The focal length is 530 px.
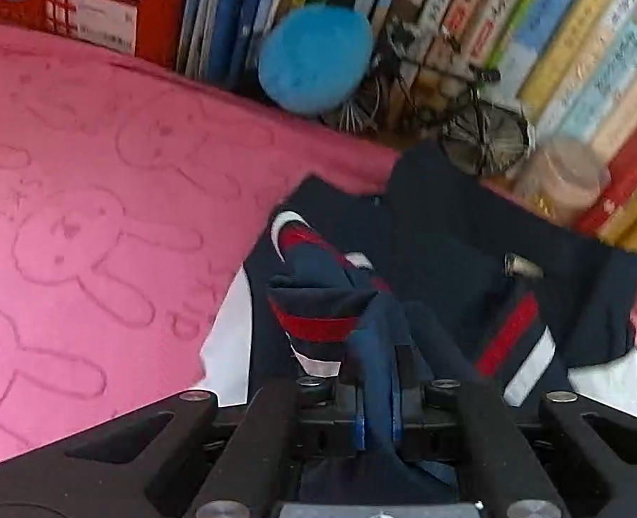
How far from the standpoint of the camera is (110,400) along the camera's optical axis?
0.758 ft

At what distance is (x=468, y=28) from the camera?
0.321m

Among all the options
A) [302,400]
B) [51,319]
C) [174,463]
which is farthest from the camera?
[51,319]

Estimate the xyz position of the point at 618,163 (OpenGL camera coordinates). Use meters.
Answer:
(0.219, 0.069, -0.335)

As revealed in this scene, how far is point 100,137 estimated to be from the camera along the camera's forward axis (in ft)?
1.045

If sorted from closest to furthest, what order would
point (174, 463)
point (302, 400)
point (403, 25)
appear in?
point (174, 463), point (302, 400), point (403, 25)

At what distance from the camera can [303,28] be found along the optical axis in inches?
12.32

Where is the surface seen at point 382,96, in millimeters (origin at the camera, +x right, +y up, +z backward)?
(44, 116, -361)

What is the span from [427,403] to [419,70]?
11.90 inches

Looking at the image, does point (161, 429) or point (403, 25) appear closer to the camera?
point (161, 429)

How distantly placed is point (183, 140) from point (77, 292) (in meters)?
0.129

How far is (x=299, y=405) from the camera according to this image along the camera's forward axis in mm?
94

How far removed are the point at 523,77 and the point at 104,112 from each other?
29.5 cm

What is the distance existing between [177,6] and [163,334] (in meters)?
0.230

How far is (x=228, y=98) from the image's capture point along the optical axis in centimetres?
36.2

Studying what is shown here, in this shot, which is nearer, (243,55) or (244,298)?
(244,298)

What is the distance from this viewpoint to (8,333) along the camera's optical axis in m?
0.233

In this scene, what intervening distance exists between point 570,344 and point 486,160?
0.153 metres

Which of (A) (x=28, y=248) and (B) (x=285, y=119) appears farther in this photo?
(B) (x=285, y=119)

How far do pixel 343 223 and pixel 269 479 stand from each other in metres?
0.246

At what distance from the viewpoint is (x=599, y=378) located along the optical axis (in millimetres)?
275

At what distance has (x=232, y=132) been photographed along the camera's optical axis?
34.9 centimetres

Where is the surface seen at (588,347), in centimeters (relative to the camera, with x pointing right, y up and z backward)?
(16.3, -5.6, -28.5)
